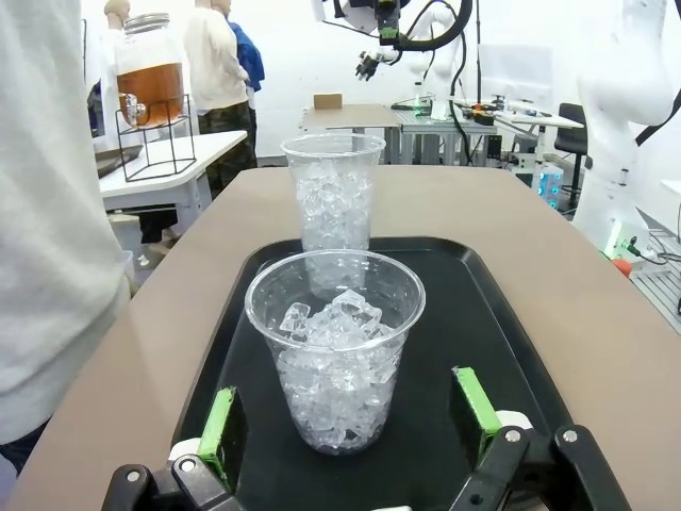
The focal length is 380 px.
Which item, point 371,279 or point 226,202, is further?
point 226,202

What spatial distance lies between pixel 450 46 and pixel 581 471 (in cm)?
252.8

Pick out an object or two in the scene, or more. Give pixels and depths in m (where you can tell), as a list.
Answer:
- taller cup (332, 192): 0.311 m
- black wire stand (154, 149)

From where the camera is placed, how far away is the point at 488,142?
2.262m

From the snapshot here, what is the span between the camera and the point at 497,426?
98 mm

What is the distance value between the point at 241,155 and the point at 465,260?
6.506 feet

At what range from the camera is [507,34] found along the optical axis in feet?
10.766

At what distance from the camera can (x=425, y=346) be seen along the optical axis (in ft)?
1.040

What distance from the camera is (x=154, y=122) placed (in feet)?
2.390

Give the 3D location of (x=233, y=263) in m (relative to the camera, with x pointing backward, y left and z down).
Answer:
(-0.442, 0.137, -0.015)

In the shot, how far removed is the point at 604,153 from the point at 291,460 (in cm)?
72.4

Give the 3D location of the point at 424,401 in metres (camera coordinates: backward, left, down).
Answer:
(-0.267, -0.055, 0.092)

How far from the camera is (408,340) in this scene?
0.326m

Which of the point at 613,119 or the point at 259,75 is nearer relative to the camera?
the point at 613,119

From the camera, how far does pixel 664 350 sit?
285 millimetres

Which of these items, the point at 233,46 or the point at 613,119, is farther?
the point at 233,46

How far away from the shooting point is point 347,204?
0.320 metres

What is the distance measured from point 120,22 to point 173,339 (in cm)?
228.3
